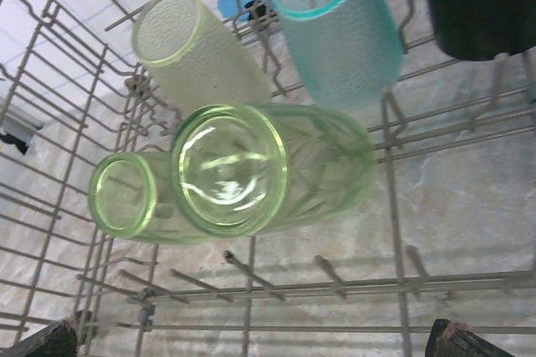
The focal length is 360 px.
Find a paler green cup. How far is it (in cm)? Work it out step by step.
Position in the image: (259, 168)
Opposite edges: (270, 104), (277, 229)
Span in pixels = √((277 − 270)² + (229 − 104)²) = 125 px
Physical span ≈ 5.6 cm
Depth = focal length × physical span ÷ span in pixels = 360 × 5.6 ÷ 125 = 16.1 cm
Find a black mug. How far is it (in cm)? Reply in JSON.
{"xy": [481, 22], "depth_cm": 19.7}
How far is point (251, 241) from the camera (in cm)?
33.1
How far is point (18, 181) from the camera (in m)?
0.684
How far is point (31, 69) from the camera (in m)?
0.623
